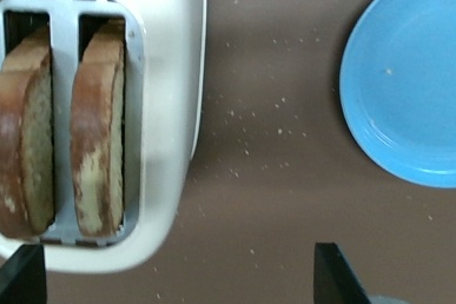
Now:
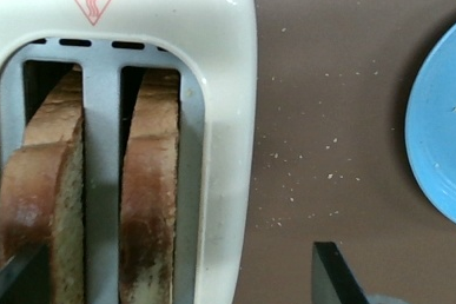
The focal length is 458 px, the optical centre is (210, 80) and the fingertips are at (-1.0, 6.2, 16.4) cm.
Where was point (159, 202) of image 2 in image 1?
[98, 104]
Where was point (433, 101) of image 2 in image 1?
[366, 64]
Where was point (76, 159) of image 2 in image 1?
[43, 86]
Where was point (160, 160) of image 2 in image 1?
[101, 76]
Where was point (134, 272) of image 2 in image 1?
[80, 157]
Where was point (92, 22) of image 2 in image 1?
out of view
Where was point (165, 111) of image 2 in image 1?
[111, 46]
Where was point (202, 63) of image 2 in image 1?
[141, 9]
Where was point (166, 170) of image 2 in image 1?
[105, 82]
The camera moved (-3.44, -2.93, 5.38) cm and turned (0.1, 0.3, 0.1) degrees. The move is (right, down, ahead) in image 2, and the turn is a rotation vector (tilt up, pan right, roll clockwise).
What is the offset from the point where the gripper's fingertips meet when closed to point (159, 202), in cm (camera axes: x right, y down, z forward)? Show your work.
In image 1: (98, 104)
Lens distortion: small
Without the rotation = (98, 104) rotated by (-0.1, -0.3, -0.1) degrees = (95, 105)
Shift in y = 105 − 202 = -97 px
Pixels from centre = 105 − 80 = 25 px
Depth = (focal length × move down − pixels from centre × move ahead) / shift = (458 × (-2.93) − 25 × 5.38) / (-97) = (-1341.94 − 134.5) / (-97) = -1476.44 / (-97) = 15.2 cm
Right of the camera = (x − centre x) × depth / focal length = (159 − 210) × 15.2 / 458 = -1.7 cm
Down from the camera = (y − centre y) × depth / focal length = (202 − 80) × 15.2 / 458 = 4.0 cm
Offset = (right, down, depth) − fingertips = (-1.7, 4.0, 15.2) − (-1.0, 6.2, 16.4) = (-0.7, -2.2, -1.2) cm
If I closed now, would that point be between the fingertips? no
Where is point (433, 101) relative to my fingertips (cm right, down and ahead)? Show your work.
In image 1: (366, 64)
Lens distortion: small
Without the rotation = (366, 64) rotated by (-0.1, -0.3, -0.1) degrees = (363, 65)
Shift in x = 363 − 433 = -70 px
Pixels from centre = 363 − 210 = 153 px
Depth = (focal length × move right − pixels from centre × move ahead) / shift = (458 × (-3.44) − 153 × 5.38) / (-70) = (-1575.52 − 823.14) / (-70) = -2398.66 / (-70) = 34.3 cm
Right of the camera = (x − centre x) × depth / focal length = (433 − 210) × 34.3 / 458 = 16.7 cm
Down from the camera = (y − centre y) × depth / focal length = (101 − 80) × 34.3 / 458 = 1.6 cm
Offset = (right, down, depth) − fingertips = (16.7, 1.6, 34.3) − (-1.0, 6.2, 16.4) = (17.7, -4.6, 17.9) cm
If I closed now, would that point be between the fingertips? no
